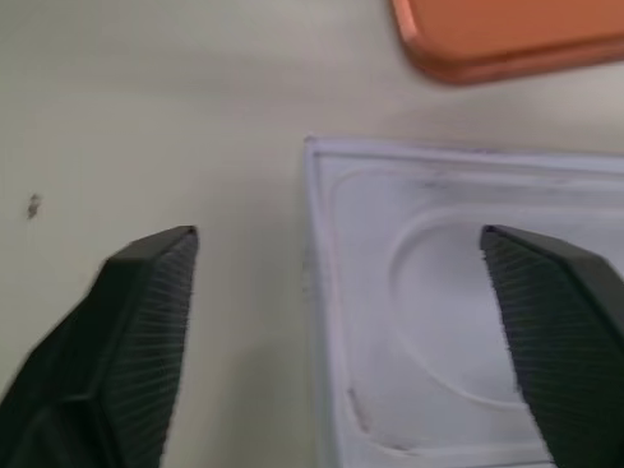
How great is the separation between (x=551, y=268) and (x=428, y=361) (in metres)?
0.07

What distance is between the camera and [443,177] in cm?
17.0

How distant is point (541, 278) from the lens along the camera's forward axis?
81mm

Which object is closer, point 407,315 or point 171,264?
point 171,264

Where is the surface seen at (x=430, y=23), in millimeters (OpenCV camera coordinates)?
(26, -46, 108)

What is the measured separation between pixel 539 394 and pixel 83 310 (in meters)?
0.07

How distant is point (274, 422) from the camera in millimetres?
123

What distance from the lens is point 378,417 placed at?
12.9cm

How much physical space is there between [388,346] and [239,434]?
4.5 cm

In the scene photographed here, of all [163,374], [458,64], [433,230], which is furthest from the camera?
[433,230]

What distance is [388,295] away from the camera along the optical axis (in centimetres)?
14.5

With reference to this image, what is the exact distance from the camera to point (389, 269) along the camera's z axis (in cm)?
14.9

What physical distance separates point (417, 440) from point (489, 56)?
0.09 meters

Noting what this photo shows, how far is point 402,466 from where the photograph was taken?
0.12 m

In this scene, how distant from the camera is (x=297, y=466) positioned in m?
0.12

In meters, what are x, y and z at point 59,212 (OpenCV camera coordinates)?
(-0.071, -0.006, 0.139)

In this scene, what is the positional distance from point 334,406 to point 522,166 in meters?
0.11

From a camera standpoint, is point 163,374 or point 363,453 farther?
point 363,453

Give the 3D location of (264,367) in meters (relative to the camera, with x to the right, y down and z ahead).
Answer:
(-0.012, 0.034, 0.128)

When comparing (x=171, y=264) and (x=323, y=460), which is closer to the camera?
(x=171, y=264)

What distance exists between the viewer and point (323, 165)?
16.2cm

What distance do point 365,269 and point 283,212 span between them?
29mm

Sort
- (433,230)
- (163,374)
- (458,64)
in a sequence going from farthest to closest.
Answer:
1. (433,230)
2. (458,64)
3. (163,374)
